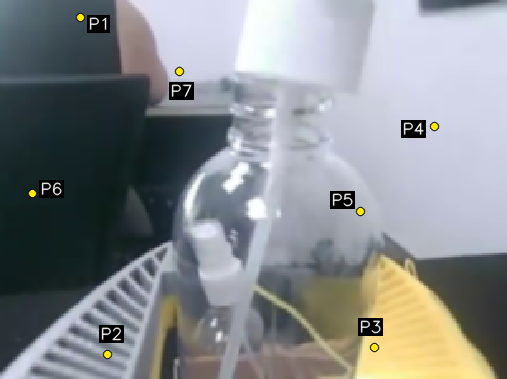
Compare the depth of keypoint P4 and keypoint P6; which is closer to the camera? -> Keypoint P6
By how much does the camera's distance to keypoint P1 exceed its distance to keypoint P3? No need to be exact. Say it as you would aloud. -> Sixty-one centimetres
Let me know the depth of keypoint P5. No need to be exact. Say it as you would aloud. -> Eleven centimetres
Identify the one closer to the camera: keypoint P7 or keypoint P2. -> Keypoint P2
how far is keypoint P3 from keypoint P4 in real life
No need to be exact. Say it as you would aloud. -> One hundred eighteen centimetres
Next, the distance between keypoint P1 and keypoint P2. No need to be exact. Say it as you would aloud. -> Seventy-one centimetres
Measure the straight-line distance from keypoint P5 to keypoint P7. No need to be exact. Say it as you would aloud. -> Two hundred centimetres
